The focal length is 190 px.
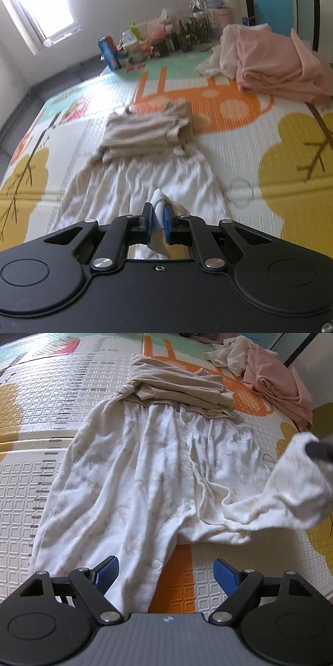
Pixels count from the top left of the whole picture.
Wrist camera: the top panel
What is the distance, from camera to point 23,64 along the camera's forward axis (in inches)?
51.18

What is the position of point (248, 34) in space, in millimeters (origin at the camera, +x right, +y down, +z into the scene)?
(236, -370, 409)

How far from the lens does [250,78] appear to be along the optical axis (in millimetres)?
393

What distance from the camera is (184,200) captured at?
11.62 inches

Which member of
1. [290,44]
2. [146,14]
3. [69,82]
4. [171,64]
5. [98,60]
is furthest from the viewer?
[69,82]

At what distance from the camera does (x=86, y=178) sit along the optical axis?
37.2 centimetres

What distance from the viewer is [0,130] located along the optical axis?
46.58 inches

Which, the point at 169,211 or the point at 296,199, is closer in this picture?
the point at 169,211

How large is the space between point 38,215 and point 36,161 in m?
0.217

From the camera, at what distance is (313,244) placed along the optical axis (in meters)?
0.206

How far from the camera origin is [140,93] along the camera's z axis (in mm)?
554

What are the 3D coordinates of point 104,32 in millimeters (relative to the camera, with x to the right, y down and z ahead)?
(-470, -1037, 1163)

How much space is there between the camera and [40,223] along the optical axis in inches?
14.10

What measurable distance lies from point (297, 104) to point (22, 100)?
2.085m

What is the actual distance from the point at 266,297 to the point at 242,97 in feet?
1.513

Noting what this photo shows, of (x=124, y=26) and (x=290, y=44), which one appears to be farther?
(x=124, y=26)

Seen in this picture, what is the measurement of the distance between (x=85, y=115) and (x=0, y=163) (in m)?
1.319
